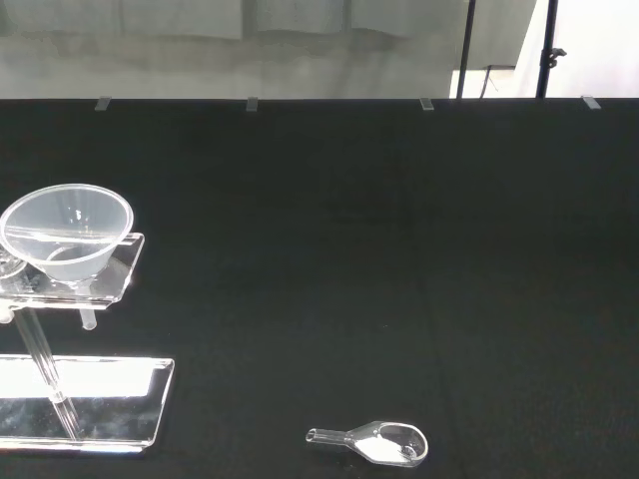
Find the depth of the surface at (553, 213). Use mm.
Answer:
817 millimetres.
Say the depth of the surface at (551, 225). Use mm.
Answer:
797 millimetres.
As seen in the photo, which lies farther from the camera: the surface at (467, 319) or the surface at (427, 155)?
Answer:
The surface at (427, 155).
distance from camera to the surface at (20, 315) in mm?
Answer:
492 millimetres.
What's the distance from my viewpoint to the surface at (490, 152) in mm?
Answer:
929 millimetres.
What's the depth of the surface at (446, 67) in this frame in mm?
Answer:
1327 millimetres.
